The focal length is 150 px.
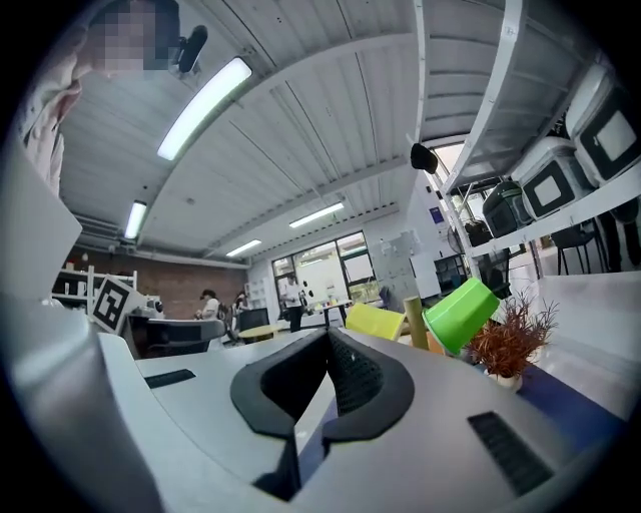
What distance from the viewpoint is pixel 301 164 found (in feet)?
6.916

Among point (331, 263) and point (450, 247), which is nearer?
point (450, 247)

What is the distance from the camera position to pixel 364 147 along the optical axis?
1.998m

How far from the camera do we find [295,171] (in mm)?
2214

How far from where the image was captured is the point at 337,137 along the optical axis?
69.15 inches

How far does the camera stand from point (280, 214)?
291.4cm

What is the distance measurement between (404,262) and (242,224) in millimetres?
3904

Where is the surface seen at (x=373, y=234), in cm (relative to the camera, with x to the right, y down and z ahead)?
(124.6, -58.8, 409.9)

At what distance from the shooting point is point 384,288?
326.6 centimetres

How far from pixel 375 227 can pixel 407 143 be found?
94.63 inches

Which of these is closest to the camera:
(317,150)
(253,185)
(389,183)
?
(317,150)

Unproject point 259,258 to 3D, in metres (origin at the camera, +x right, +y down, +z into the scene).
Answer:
(-2.489, 0.071, 5.229)

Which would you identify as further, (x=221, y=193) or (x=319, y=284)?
(x=319, y=284)

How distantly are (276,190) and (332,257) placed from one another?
8.741ft

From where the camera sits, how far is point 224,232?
3.349 m

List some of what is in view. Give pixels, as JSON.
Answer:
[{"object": "yellow cup", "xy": [375, 322]}]

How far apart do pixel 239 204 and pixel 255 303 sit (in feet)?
11.171

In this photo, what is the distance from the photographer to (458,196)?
11.513 ft
